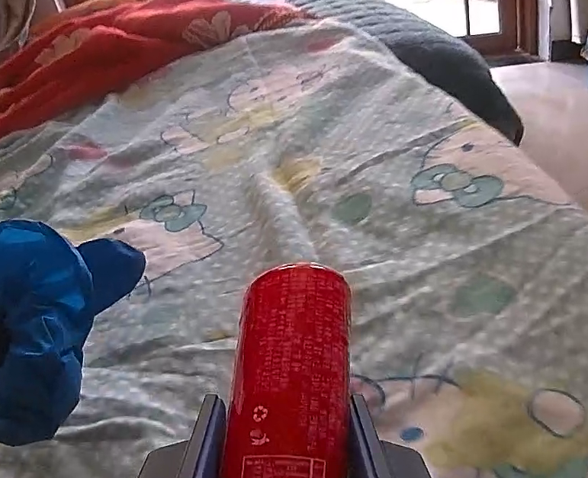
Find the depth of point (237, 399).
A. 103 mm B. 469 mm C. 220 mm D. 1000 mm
A.
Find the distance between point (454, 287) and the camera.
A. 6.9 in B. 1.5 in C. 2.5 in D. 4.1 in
A.
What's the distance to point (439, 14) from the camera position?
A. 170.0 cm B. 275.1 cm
A.
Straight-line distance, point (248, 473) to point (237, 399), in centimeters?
1.9 cm.
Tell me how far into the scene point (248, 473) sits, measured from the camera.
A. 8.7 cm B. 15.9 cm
A.
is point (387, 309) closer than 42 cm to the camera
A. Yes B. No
A.
